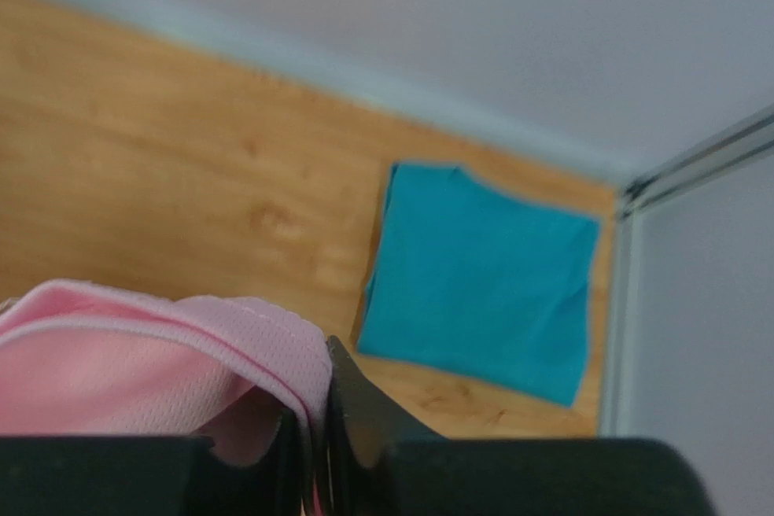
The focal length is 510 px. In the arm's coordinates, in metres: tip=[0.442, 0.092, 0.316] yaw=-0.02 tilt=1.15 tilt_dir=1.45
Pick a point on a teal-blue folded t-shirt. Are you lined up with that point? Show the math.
Teal-blue folded t-shirt: at (479, 278)
Spot straight below the gripper: (250, 389)
Error right in the picture ≈ 0.205 m
Error up in the picture ≈ 0.101 m
Picture right, in the arm's axes = (cos(yaw), sin(yaw)) = (cos(-0.02), sin(-0.02)) = (1.000, -0.020)
Picture up, in the arm's axes = (-sin(yaw), cos(yaw)) = (0.020, 1.000)
Move = error right × picture right + error up × picture up = 0.205 × (1.000, -0.020) + 0.101 × (0.020, 1.000) = (0.207, 0.097) m
Target = tip + move = (0.442, 0.092) + (0.207, 0.097) = (0.649, 0.189) m
Length of the move = √(0.207² + 0.097²) = 0.229 m
Lined up (within 0.02 m)? 0.229 ≥ 0.02, so no
